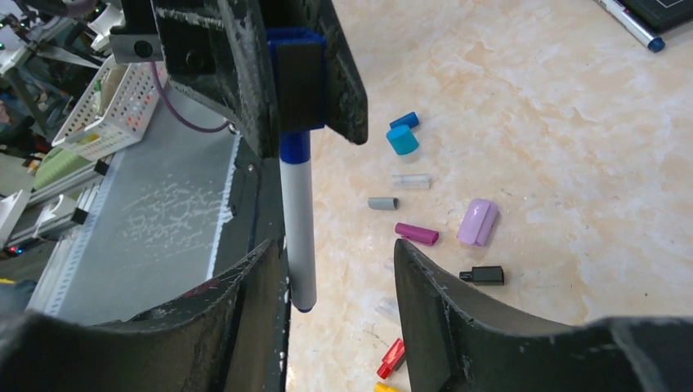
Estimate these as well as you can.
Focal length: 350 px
Query: From the wrist camera view, how far is the pen at x=653, y=42 from the fingertips, in m? Return JSON.
Result: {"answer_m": 0.347}
